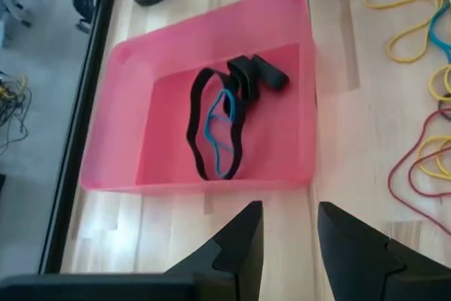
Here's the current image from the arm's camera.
Q1. my fingertips and the bright pink translucent bin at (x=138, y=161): how far apart? No need to be exact. Tell me briefly.
A1. About 32 centimeters from the bright pink translucent bin.

